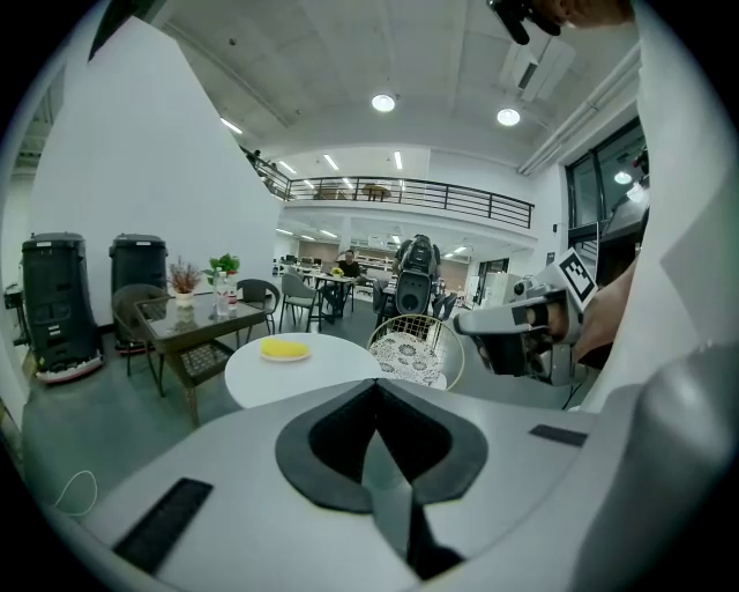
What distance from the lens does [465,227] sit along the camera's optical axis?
3.948 m

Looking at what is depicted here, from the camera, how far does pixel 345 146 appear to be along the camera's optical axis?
4.189 metres

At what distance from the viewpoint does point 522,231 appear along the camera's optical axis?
11.510 ft

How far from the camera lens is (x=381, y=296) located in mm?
2194

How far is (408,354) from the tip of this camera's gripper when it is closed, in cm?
93.2

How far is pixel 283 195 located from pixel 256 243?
3.223 m

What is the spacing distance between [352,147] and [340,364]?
233.23 inches

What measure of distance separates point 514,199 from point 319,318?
5.629 metres

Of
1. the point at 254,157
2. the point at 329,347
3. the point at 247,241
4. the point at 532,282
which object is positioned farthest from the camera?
the point at 254,157

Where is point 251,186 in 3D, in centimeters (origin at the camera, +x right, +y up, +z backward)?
(-206.9, 187.3, -236.6)

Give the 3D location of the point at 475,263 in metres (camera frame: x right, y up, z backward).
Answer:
(3.931, 1.231, -6.004)

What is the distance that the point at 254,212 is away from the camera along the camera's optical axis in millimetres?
2596

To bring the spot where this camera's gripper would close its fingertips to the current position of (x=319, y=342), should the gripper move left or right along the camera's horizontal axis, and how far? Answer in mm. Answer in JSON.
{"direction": "left", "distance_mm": 225}

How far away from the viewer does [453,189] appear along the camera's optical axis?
4.131m

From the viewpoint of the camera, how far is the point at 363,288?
514.9cm

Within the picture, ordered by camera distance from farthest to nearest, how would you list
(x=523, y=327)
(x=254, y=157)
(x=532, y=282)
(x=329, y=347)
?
(x=254, y=157) > (x=329, y=347) > (x=532, y=282) > (x=523, y=327)

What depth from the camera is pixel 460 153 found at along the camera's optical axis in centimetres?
374.6

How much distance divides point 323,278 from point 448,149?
15.857 ft

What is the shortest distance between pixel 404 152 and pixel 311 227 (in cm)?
392.8

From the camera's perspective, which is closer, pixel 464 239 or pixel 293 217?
pixel 464 239

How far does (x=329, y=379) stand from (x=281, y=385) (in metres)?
0.135

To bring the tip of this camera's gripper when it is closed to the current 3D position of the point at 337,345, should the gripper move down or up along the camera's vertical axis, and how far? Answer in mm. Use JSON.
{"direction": "down", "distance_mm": 154}

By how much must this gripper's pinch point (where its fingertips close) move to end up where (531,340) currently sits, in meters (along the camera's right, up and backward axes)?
(0.181, 0.000, -0.050)

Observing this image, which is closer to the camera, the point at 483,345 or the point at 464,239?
the point at 483,345

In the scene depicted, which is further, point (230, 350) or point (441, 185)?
point (441, 185)

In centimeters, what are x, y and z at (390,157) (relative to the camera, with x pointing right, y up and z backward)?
(61.1, 434.1, -465.2)

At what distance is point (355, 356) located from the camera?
2.078ft
